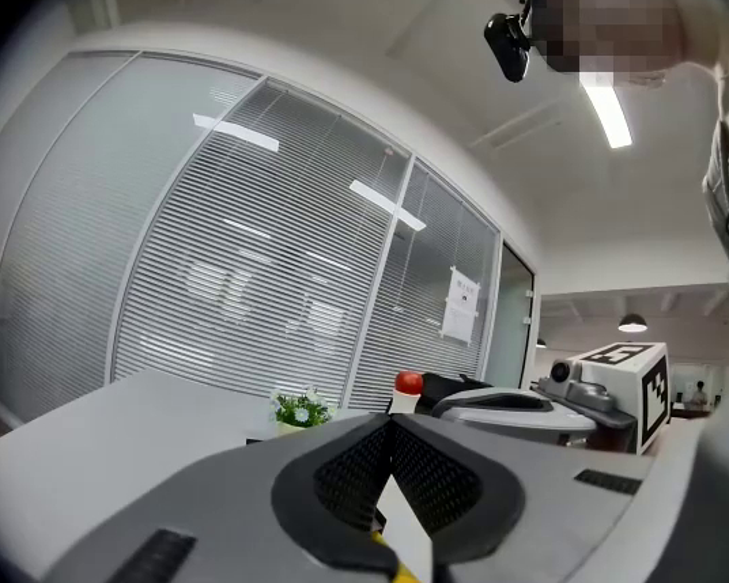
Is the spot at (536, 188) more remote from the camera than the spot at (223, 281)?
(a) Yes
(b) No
(a)
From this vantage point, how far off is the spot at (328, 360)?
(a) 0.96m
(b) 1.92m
(a)
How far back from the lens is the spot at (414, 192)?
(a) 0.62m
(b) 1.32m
(b)
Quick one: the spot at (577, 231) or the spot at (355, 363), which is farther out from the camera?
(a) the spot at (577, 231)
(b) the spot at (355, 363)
(a)
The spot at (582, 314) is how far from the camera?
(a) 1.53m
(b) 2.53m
(b)
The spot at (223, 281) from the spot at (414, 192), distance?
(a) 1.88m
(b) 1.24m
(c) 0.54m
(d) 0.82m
(b)
